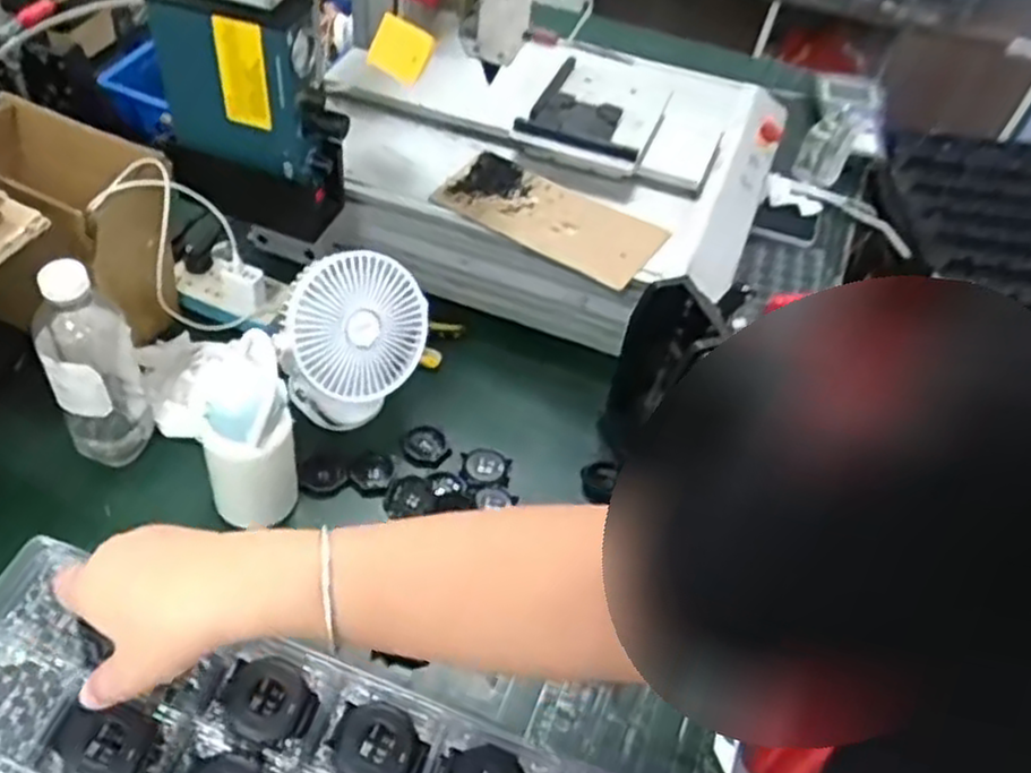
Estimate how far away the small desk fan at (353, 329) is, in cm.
88.4
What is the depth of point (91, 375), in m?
0.796
